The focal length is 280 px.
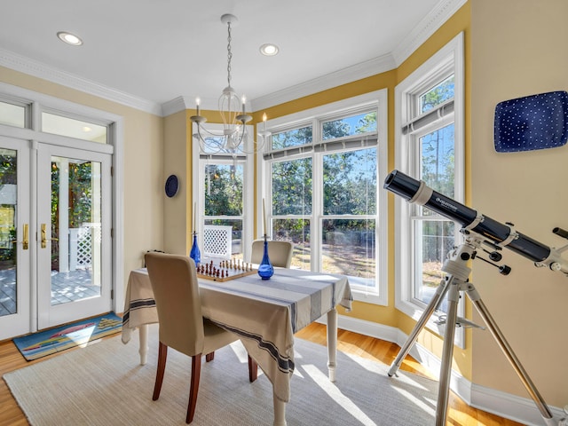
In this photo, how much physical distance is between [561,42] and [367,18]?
120 centimetres

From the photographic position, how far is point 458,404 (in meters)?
1.77

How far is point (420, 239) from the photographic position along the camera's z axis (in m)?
2.46

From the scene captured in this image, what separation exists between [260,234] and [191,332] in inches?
80.1

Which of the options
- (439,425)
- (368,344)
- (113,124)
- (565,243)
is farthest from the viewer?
(113,124)

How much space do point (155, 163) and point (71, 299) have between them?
1.89m

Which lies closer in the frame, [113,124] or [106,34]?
[106,34]

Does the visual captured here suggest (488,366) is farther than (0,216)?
No

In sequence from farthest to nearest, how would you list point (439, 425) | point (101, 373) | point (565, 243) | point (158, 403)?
point (101, 373), point (158, 403), point (565, 243), point (439, 425)

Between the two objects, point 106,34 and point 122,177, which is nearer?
point 106,34

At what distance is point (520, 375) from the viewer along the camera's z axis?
1365mm

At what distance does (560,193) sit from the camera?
148cm

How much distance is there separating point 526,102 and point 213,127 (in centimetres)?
314

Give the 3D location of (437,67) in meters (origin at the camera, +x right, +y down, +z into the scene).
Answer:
(1.16, -1.10, 2.10)

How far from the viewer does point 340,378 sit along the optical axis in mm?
2027

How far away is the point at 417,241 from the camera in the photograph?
249cm

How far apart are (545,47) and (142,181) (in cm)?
397

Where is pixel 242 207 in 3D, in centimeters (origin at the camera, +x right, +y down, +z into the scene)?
(-55, -8, 372)

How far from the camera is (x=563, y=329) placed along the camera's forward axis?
1.49 meters

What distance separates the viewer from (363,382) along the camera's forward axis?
1982 mm

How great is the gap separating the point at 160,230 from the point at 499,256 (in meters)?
3.76

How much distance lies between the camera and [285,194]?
3.48 meters

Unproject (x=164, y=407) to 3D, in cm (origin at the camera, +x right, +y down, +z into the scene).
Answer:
(-73, 119, 171)
